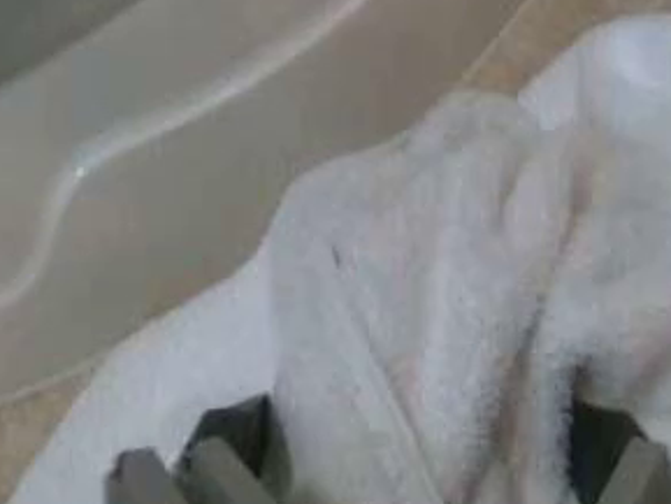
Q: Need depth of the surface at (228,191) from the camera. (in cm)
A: Around 40.1 cm
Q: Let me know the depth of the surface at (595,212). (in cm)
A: Around 22.9 cm
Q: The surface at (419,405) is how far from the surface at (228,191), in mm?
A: Around 222 mm
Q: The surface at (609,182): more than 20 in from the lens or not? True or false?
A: False
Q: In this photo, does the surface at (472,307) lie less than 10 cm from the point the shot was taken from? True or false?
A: False
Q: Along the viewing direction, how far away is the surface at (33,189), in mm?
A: Around 379 mm
